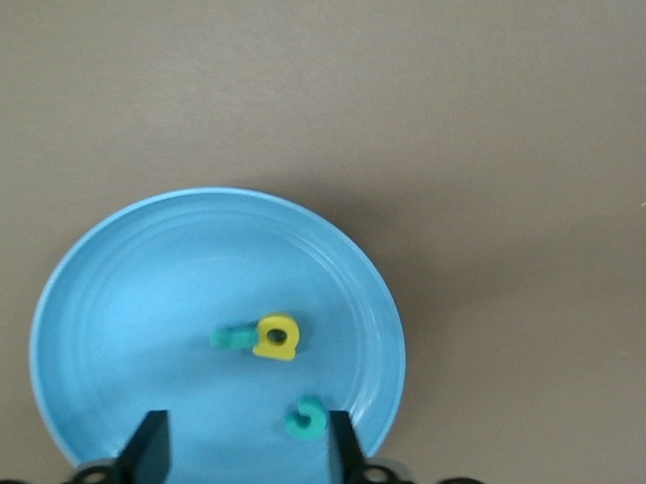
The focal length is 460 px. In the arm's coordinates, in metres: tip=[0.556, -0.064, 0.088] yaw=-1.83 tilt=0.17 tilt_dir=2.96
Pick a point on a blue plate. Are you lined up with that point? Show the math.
Blue plate: pixel (185, 264)
Going straight down, the gripper lands at: (255, 333)
Offset right in the image ≈ -0.038 m
Offset up in the image ≈ 0.038 m
Image right, in the arm's axes = (cos(yaw), sin(yaw)) = (cos(-1.83), sin(-1.83)) = (-0.256, -0.967)
Image up, in the arm's axes = (-sin(yaw), cos(yaw)) = (0.967, -0.256)
Move = offset right · image right + offset up · image up = -0.038 · (-0.256, -0.967) + 0.038 · (0.967, -0.256) = (0.046, 0.027) m
New position = tip + move = (0.556, -0.064) + (0.046, 0.027) = (0.602, -0.037) m
Distance to move = √(0.046² + 0.027²) = 0.053 m
Lined up (within 0.02 m)? 0.053 ≥ 0.02, so no
